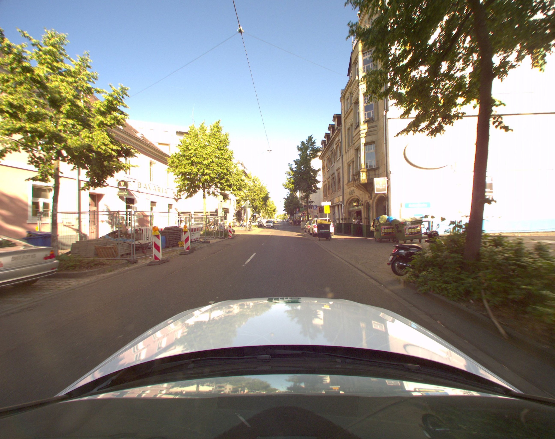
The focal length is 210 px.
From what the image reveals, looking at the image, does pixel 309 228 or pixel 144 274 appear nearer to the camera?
pixel 144 274

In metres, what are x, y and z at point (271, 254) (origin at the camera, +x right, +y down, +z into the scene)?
(-0.44, 1.62, 9.31)

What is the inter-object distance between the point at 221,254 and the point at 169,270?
2.96 m

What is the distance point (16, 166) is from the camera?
970cm

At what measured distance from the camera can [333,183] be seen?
95.8 ft

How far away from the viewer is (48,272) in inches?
198

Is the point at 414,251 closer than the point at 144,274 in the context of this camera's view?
Yes

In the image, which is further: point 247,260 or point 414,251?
point 247,260

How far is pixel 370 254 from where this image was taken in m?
8.70

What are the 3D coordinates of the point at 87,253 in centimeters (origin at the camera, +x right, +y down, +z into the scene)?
(-806, 146, 865)

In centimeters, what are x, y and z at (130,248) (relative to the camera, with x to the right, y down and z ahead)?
(-703, 138, 967)

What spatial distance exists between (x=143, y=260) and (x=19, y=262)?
13.2 feet

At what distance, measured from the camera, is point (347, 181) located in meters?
22.4

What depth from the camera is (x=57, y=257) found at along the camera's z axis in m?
5.31

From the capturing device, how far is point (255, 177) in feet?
151

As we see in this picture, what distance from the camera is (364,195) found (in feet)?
59.5

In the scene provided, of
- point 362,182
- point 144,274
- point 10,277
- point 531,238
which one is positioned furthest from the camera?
point 362,182

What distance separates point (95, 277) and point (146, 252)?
417cm

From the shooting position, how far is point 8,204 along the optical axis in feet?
31.0

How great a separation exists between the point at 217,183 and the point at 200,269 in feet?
49.0

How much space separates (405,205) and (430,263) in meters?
10.3

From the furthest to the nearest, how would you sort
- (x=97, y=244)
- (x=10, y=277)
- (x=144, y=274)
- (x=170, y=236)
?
(x=170, y=236), (x=97, y=244), (x=144, y=274), (x=10, y=277)

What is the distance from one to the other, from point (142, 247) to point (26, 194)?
6.36 meters
